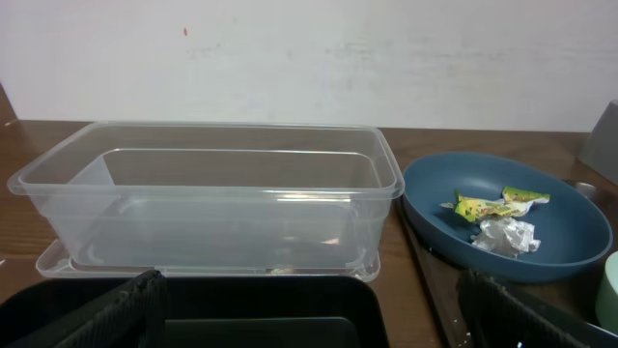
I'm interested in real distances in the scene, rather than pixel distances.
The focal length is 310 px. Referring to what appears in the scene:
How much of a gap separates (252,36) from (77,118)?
1.249ft

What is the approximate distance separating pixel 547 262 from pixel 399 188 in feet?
0.654

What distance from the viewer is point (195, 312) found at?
0.847 feet

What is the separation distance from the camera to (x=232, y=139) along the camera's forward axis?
0.361 m

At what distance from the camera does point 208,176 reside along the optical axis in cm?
39.0

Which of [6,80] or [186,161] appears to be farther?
[6,80]

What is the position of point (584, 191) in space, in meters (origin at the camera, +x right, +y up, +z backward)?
(0.380, -0.024, -0.432)

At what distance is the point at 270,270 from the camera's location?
0.994ft

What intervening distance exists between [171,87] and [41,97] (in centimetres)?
24.8

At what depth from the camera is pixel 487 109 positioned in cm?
60.7

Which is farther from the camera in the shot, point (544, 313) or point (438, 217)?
point (438, 217)

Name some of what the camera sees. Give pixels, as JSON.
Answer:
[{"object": "clear tub", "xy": [213, 193]}]

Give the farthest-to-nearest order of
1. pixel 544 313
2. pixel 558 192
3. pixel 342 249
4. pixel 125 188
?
1. pixel 558 192
2. pixel 342 249
3. pixel 125 188
4. pixel 544 313

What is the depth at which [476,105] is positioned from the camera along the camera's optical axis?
1.979ft

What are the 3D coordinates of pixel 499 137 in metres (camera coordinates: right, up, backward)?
(0.360, 0.070, -0.597)

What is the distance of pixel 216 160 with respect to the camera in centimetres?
37.7

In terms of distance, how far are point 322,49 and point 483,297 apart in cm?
52.5

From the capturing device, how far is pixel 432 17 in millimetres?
521
